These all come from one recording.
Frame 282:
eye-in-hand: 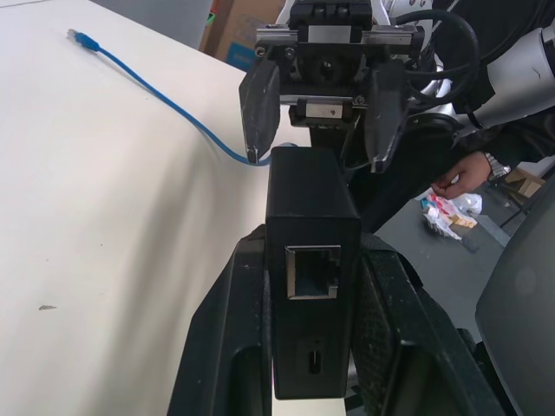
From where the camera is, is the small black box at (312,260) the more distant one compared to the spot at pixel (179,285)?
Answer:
No
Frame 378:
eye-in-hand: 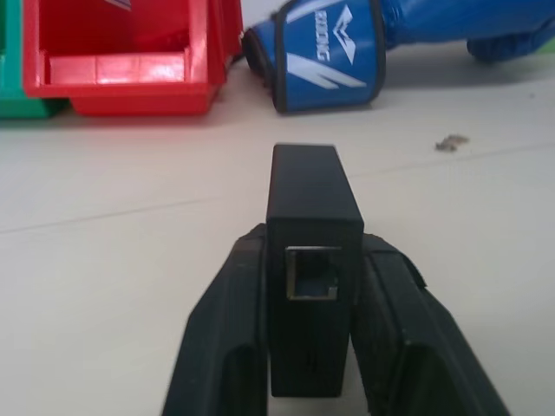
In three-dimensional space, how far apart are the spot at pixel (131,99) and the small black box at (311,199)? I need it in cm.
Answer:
20.3 cm
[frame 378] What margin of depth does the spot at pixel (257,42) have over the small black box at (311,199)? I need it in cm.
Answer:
16.7 cm
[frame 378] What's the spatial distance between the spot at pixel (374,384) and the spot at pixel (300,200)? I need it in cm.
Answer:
4.1 cm
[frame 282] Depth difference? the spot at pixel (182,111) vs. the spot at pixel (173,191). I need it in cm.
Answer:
9.6 cm
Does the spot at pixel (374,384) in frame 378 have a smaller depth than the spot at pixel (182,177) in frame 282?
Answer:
Yes
